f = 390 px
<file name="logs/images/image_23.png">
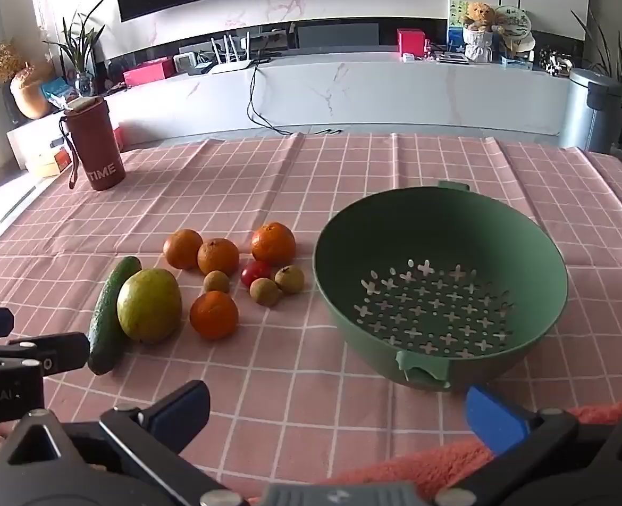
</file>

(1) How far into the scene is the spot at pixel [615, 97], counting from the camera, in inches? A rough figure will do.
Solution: 45 inches
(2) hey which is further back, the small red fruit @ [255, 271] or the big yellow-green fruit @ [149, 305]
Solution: the small red fruit
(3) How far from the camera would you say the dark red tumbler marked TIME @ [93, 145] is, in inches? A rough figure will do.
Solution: 23 inches
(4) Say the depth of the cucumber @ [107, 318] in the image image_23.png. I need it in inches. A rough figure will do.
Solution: 13 inches
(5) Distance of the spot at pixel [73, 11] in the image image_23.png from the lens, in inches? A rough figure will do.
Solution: 65 inches
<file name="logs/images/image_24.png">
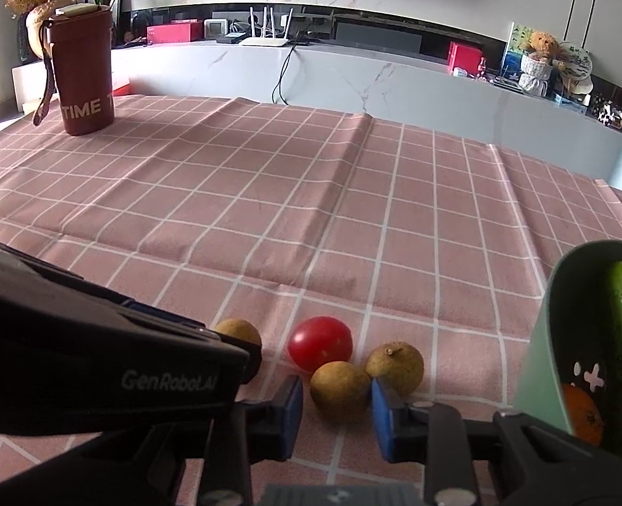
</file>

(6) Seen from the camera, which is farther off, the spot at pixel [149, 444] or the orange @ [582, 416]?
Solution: the orange @ [582, 416]
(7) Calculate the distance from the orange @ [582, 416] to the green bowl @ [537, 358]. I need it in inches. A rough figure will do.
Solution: 2 inches
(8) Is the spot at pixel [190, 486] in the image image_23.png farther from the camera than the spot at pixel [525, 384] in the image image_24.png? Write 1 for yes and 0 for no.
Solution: 0
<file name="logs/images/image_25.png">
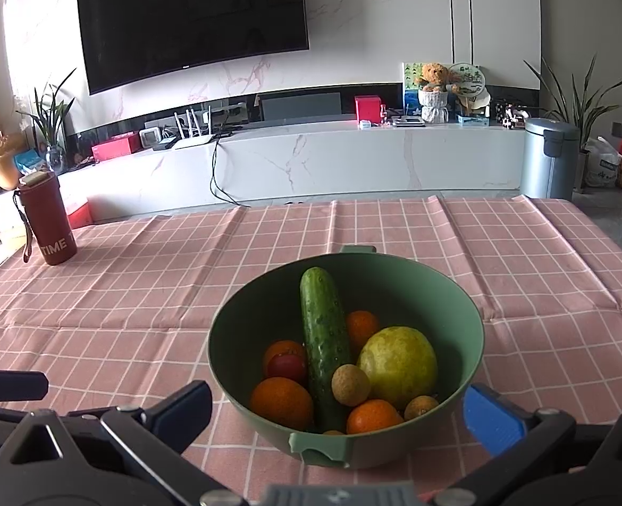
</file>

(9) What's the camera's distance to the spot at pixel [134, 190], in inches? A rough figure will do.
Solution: 74 inches
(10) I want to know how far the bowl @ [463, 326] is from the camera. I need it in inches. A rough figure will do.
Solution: 11 inches
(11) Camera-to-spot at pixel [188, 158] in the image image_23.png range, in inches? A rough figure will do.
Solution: 27 inches
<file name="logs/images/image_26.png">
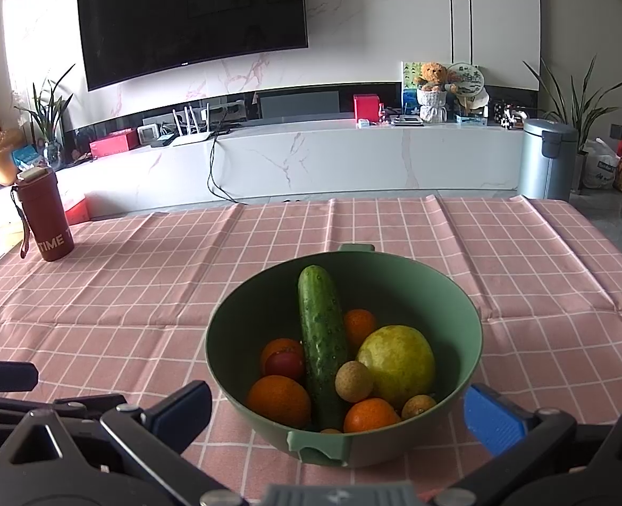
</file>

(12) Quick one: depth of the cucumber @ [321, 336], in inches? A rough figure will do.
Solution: 11 inches
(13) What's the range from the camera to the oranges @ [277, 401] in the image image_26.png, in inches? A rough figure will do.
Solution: 10 inches
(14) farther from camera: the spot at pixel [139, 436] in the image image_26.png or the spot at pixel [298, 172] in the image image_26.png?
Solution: the spot at pixel [298, 172] in the image image_26.png
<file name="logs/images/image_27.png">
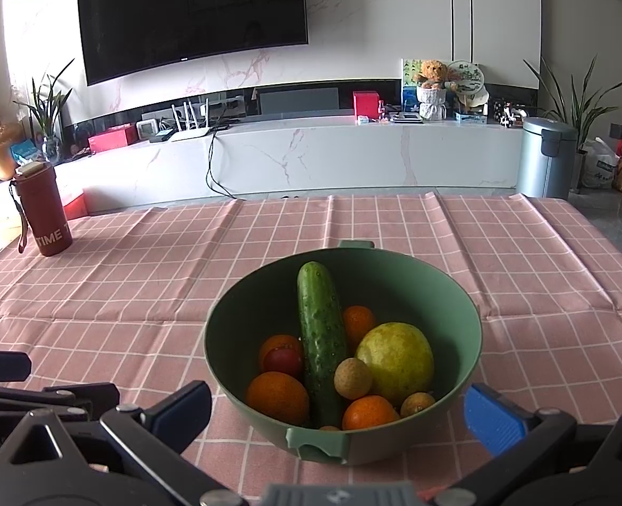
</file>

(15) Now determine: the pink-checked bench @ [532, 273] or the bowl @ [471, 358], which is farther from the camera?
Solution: the pink-checked bench
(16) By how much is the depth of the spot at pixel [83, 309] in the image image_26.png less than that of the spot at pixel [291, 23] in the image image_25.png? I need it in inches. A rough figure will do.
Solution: 45 inches
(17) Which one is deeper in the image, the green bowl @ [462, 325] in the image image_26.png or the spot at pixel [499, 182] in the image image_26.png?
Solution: the spot at pixel [499, 182] in the image image_26.png
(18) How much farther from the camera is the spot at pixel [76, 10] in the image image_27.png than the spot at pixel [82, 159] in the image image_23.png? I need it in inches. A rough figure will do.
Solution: 40 inches
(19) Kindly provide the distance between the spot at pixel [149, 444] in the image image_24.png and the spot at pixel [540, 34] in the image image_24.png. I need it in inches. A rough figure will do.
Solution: 74 inches
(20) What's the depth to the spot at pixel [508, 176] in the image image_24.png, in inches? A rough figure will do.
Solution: 15 inches
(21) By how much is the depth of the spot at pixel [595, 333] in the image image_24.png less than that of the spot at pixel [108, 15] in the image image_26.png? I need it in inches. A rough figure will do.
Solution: 56 inches
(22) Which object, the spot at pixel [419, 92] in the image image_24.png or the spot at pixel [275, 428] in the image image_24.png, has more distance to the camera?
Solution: the spot at pixel [419, 92] in the image image_24.png
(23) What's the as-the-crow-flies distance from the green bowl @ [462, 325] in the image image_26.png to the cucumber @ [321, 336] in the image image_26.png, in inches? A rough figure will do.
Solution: 4 inches
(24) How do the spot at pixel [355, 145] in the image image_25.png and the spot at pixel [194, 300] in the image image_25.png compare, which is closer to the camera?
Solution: the spot at pixel [194, 300] in the image image_25.png
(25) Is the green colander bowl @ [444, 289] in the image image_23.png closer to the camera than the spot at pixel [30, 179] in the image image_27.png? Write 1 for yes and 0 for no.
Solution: 1
